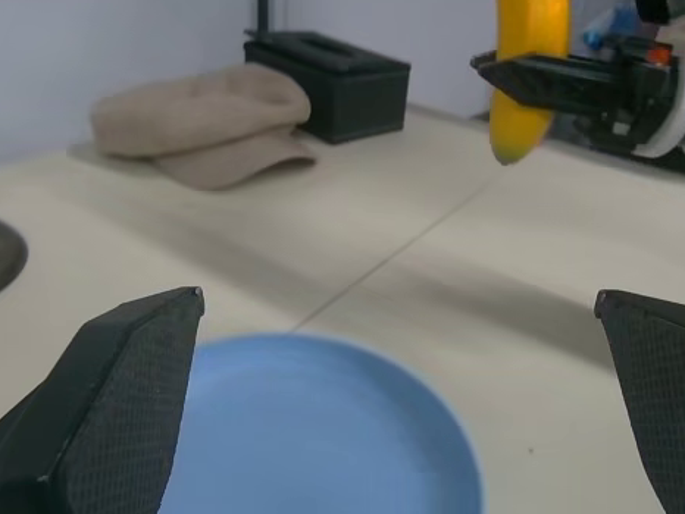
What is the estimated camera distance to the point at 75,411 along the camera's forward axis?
0.062m

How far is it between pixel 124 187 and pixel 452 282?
1.039ft

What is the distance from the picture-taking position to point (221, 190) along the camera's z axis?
0.550 meters

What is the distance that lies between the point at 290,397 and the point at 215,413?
0.041m

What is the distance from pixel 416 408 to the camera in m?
0.305

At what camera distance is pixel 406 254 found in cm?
46.6

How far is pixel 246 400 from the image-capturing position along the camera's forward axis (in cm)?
31.3

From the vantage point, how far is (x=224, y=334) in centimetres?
36.9

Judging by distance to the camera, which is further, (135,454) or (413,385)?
(413,385)

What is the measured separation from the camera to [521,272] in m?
0.451

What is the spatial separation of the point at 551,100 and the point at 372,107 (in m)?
0.383

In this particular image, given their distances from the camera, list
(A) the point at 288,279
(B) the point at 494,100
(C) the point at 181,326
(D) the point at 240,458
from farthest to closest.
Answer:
(A) the point at 288,279 → (B) the point at 494,100 → (D) the point at 240,458 → (C) the point at 181,326

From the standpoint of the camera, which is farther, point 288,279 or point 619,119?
point 288,279

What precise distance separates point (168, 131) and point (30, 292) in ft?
0.672

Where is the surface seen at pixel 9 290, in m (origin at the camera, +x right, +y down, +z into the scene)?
(-0.229, 0.023, 0.400)

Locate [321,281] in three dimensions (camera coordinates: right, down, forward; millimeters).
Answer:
(-15, 18, 426)

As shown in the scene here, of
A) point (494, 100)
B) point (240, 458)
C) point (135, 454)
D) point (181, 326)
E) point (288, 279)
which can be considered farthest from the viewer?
point (288, 279)

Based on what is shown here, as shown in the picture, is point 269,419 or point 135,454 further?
point 269,419

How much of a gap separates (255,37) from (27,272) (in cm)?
43.0

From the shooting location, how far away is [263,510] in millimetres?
260

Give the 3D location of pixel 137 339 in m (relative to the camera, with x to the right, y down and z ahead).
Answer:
(-0.026, 0.011, 0.075)

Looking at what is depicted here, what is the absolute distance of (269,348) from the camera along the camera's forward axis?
13.18 inches
